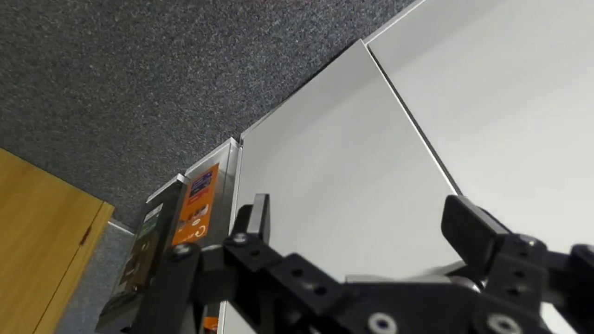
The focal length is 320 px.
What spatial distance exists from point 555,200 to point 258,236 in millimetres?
539

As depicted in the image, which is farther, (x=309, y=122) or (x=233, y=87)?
(x=233, y=87)

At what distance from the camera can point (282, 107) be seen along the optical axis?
1.28 meters

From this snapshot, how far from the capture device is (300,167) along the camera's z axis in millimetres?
959

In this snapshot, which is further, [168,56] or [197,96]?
[197,96]

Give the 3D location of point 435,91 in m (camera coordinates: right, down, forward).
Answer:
(0.345, -0.180, 0.763)

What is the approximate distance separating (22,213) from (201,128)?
32.78 inches

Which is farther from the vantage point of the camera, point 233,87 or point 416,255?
point 233,87

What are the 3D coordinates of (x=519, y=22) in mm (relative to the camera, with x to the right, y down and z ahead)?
(510, -324, 716)

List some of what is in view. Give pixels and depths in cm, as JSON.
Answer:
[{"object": "cabinet door", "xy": [343, 171], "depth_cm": 82.0}, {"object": "wooden door", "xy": [42, 241], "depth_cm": 134.6}]

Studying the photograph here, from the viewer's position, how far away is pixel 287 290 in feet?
0.28

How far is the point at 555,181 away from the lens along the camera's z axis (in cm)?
48.7

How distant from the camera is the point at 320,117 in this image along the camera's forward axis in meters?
1.05

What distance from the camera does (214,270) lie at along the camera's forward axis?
0.356 feet

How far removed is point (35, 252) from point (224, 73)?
1.07 m

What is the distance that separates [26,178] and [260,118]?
1.09m

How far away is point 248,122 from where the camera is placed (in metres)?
1.38

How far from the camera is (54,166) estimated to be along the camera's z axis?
148.5 cm
